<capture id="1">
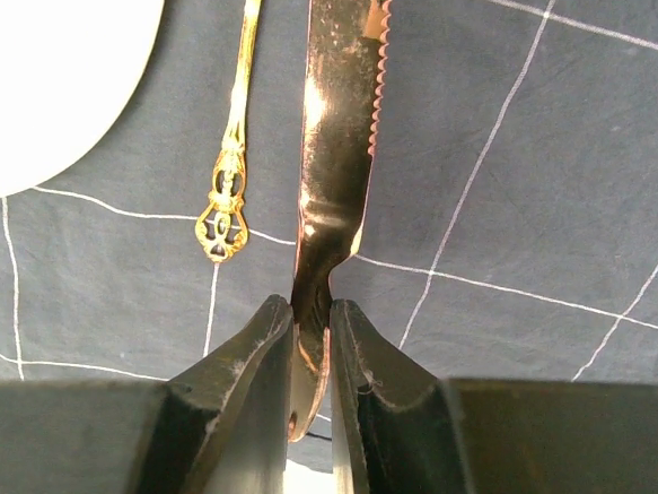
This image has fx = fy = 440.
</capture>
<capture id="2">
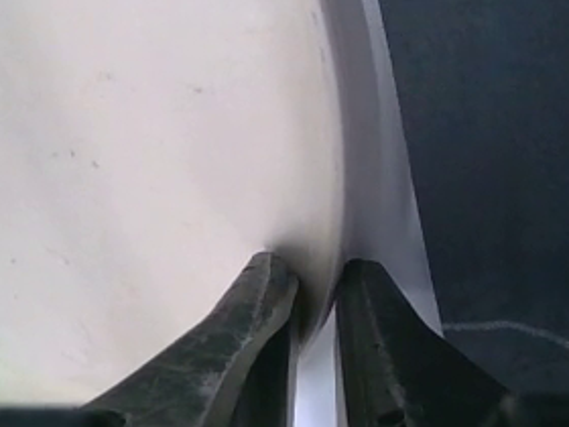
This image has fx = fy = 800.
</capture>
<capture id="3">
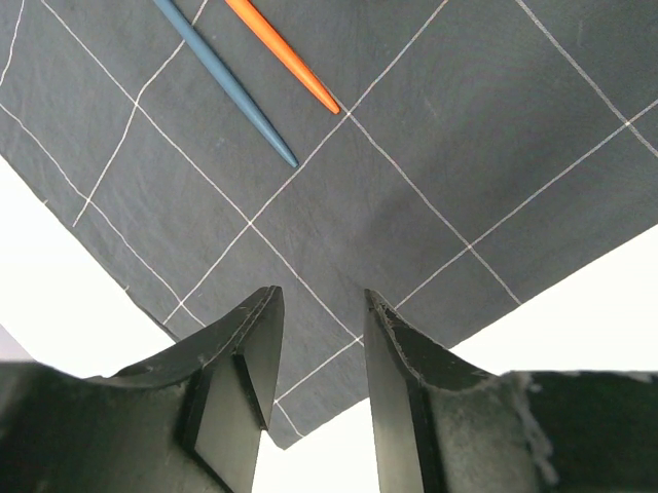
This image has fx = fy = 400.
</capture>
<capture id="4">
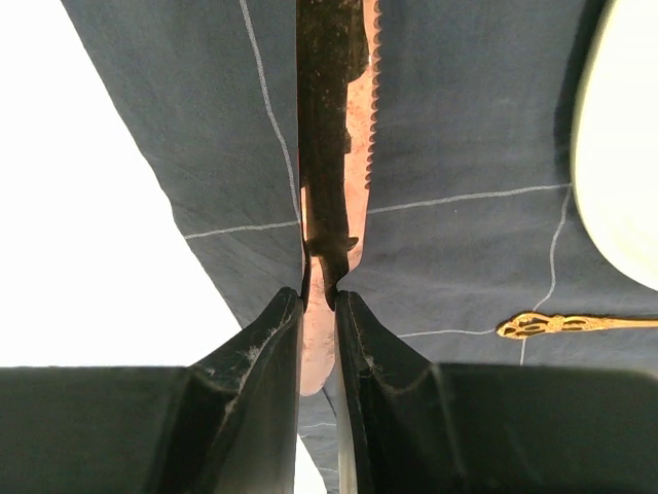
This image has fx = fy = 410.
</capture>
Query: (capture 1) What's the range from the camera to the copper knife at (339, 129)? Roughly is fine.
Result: It's roughly 114 mm from the lens.
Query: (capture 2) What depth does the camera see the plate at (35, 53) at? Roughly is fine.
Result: Roughly 156 mm.
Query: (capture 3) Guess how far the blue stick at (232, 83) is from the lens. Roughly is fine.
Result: 220 mm.
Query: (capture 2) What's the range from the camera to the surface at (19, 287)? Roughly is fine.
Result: It's roughly 202 mm from the lens.
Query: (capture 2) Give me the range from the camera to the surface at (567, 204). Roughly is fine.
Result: About 121 mm from the camera.
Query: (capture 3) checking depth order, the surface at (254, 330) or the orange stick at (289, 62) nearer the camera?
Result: Closer: the surface at (254, 330)
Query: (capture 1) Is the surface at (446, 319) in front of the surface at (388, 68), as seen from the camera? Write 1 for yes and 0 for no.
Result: 0
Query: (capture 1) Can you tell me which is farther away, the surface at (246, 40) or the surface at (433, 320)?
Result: It would be the surface at (433, 320).
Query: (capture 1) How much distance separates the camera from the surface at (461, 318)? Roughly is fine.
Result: I'd say 196 mm.
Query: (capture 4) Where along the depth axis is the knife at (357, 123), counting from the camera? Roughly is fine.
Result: Somewhere near 101 mm.
